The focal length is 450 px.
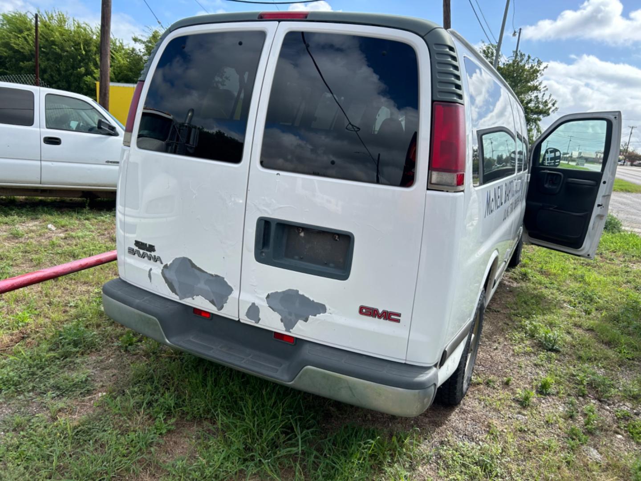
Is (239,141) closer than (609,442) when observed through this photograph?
Yes

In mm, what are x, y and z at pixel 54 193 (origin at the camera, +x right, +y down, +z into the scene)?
(-4177, -732, 7062)

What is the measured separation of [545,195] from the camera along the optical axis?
5625 millimetres

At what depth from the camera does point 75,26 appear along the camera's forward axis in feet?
102

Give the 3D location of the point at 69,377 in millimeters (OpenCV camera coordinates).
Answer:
(-1628, 887, 2908)

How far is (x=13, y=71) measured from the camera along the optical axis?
1243 inches

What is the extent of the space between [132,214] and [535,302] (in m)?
4.60

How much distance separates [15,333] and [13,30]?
125 ft

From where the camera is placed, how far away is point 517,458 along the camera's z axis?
2621 millimetres

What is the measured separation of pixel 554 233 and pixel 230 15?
4.79 meters

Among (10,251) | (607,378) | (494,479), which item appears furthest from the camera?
(10,251)

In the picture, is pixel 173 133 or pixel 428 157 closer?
pixel 428 157

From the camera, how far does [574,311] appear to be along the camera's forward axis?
16.9 feet

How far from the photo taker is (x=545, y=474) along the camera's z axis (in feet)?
8.21

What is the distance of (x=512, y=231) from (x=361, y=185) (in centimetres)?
285

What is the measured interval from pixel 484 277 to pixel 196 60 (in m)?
2.25

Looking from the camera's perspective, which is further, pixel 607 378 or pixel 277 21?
pixel 607 378

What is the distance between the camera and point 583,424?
3.04 meters

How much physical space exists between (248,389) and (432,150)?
6.08 ft

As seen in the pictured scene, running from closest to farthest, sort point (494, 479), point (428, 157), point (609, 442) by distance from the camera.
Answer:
point (428, 157), point (494, 479), point (609, 442)

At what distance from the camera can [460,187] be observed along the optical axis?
2064 mm

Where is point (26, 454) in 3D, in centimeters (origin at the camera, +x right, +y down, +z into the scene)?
(-147, 107, 224)

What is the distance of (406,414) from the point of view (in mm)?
2094
